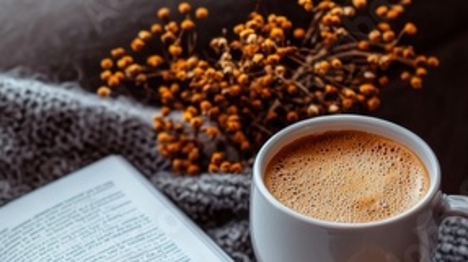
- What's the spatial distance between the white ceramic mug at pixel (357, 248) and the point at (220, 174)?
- 12.0 cm
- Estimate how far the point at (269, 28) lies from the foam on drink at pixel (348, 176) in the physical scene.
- 10.7 cm
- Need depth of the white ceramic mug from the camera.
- 71.3 cm
